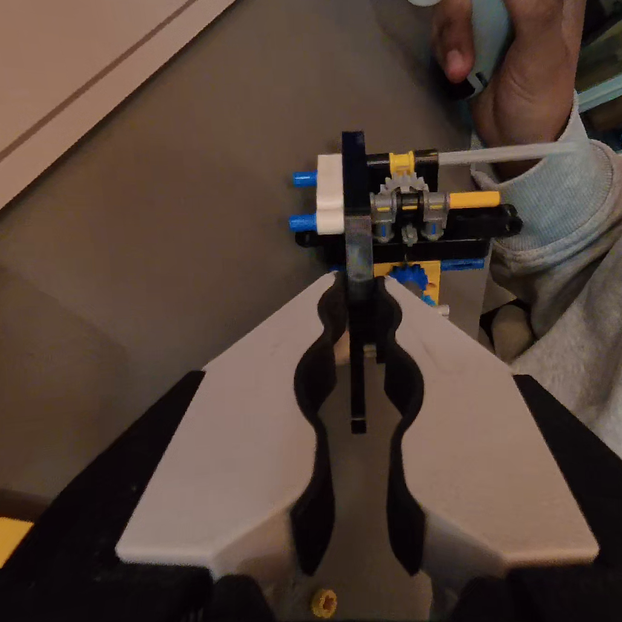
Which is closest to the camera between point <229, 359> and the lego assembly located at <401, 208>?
point <229, 359>
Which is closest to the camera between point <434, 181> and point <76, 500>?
point <76, 500>
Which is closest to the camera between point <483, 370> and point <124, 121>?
point <483, 370>
